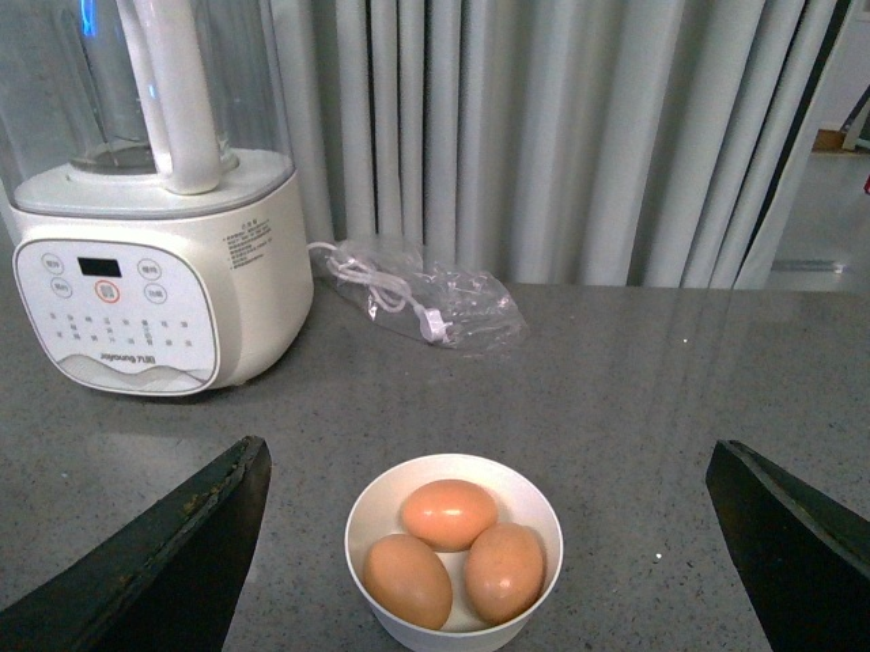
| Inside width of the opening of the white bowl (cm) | 11.0 |
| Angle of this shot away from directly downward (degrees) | 60 |
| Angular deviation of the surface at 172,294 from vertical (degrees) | 1 |
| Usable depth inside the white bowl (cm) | 3.3 |
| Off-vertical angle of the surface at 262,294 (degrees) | 0 |
